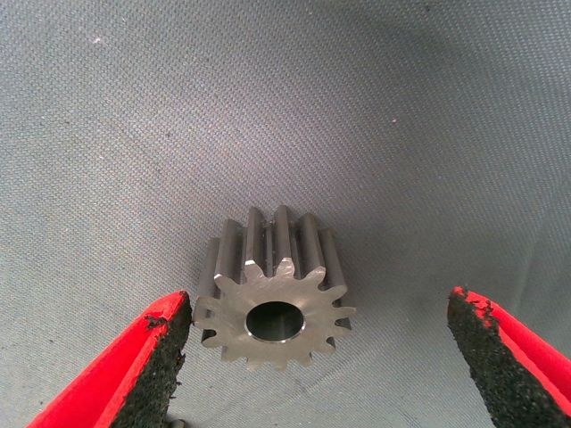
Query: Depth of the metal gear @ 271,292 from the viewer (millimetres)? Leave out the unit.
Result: 82
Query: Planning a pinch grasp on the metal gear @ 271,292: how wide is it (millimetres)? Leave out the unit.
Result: 36
